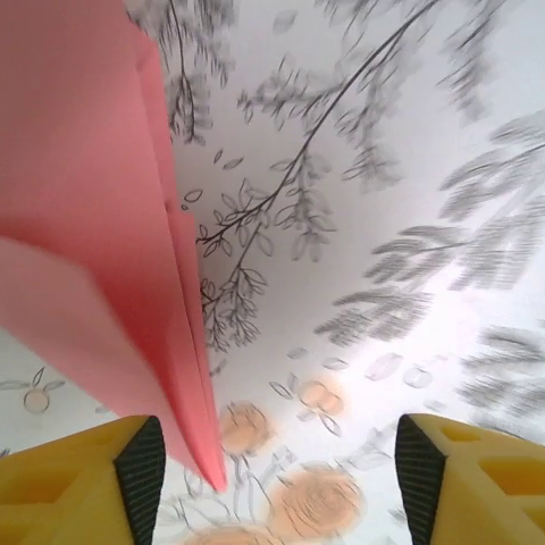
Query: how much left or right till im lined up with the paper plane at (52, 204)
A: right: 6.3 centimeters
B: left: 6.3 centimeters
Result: B
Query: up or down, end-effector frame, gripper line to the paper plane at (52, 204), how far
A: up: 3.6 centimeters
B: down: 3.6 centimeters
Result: A
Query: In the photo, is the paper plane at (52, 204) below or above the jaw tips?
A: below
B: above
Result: B
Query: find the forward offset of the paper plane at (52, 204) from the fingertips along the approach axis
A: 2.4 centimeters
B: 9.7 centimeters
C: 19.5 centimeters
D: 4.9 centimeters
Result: D
